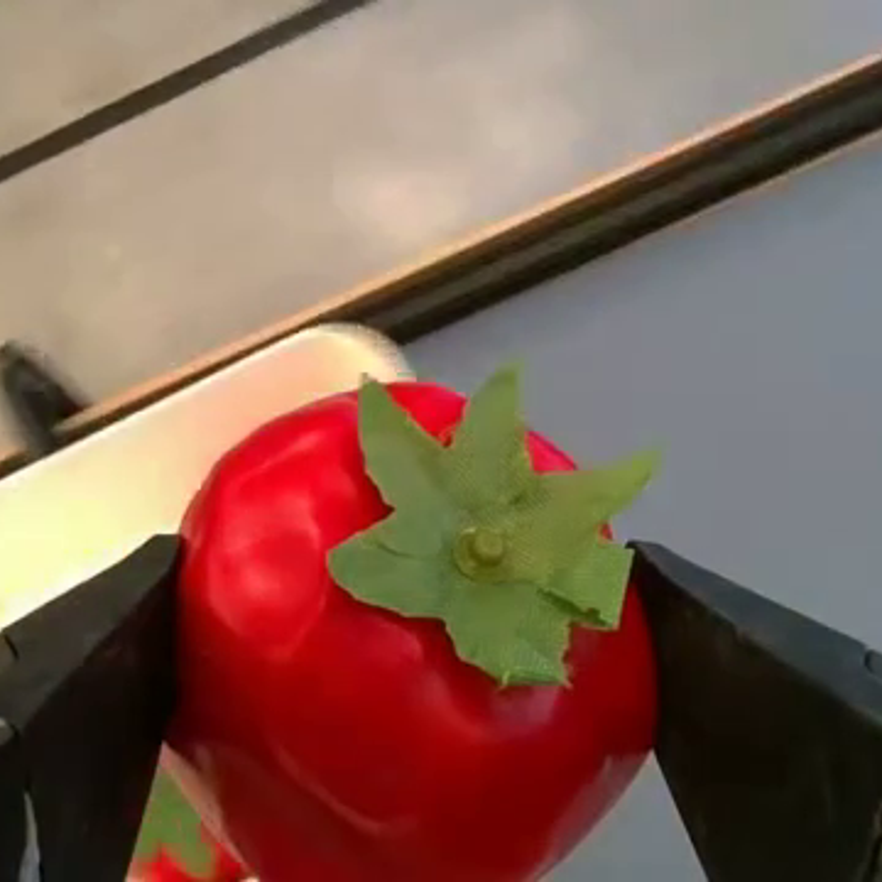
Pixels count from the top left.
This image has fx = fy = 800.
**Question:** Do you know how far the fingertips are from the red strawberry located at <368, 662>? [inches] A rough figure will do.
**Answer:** 1 in.

